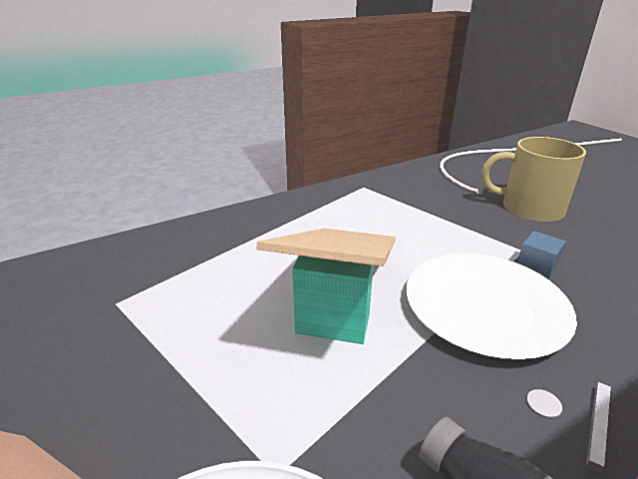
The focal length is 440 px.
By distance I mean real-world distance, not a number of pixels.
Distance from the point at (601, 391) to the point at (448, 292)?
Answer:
~14.3 centimeters.
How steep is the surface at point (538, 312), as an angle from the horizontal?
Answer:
~29°.
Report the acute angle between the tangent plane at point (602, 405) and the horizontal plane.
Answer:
~0°.
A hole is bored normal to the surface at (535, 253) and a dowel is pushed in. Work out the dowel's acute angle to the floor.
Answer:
~1°.
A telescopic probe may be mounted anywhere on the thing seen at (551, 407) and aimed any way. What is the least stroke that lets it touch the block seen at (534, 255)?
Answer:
~14.9 centimeters.
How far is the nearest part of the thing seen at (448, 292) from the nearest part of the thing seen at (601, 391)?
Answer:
~3.3 centimeters.
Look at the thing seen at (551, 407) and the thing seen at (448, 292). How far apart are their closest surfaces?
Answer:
~2.3 centimeters.
